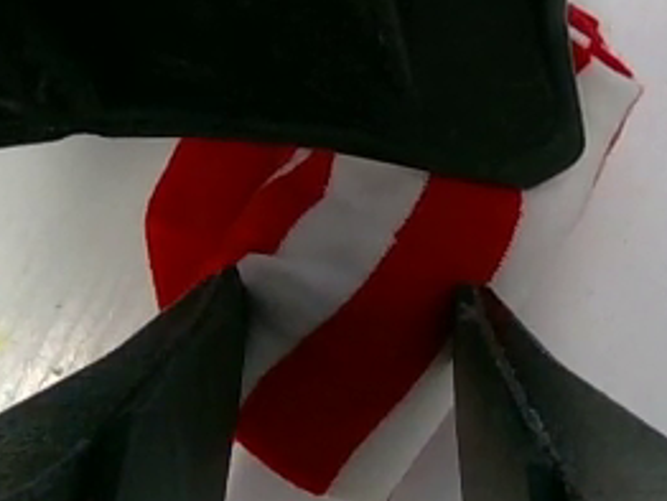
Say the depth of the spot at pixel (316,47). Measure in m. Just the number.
0.117

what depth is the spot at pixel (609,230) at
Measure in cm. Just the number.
18.2

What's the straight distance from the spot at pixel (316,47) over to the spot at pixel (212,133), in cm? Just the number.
1.6

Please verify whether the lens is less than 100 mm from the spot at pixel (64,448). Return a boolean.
true

